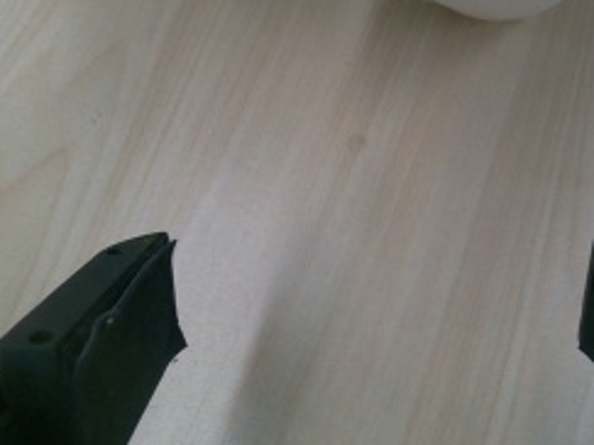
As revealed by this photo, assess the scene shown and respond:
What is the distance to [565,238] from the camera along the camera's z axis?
16.0cm

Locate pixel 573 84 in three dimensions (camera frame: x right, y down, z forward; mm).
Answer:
(93, -47, 173)

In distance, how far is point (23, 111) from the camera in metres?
0.179

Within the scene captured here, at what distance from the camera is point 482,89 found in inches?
6.84

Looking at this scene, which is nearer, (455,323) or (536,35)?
(455,323)

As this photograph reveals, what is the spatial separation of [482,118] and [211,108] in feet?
0.292

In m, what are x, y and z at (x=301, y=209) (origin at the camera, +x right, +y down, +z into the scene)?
(0.002, -0.004, 0.166)

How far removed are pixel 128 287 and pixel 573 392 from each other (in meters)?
0.131

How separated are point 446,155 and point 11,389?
0.138 meters

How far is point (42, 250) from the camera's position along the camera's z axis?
0.547ft

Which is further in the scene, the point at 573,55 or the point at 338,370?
the point at 573,55

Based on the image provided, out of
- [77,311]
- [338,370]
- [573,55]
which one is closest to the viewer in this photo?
[77,311]

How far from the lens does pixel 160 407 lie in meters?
0.154

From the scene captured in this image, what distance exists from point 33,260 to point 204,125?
67mm

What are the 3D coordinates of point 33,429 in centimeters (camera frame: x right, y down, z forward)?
(-3.3, 2.6, 6.8)

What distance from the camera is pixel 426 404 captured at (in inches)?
5.91

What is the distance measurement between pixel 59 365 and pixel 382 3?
6.38 inches

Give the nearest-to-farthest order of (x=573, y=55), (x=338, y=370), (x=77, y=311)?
(x=77, y=311) → (x=338, y=370) → (x=573, y=55)

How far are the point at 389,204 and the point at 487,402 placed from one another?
6.5cm

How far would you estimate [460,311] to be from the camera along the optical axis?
0.156 m

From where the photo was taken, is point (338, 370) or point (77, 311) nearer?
point (77, 311)

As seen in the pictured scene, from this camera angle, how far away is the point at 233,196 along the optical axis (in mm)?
168

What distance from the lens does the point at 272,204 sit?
167 mm
